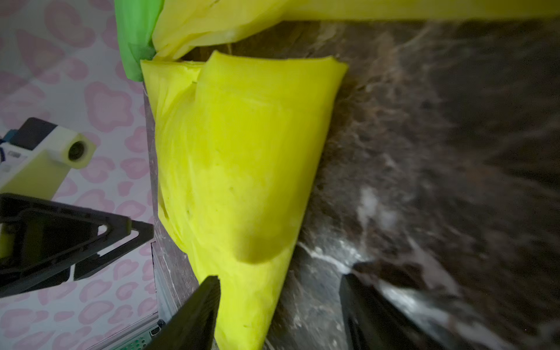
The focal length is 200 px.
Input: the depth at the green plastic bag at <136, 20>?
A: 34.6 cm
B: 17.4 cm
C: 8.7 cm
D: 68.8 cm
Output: B: 17.4 cm
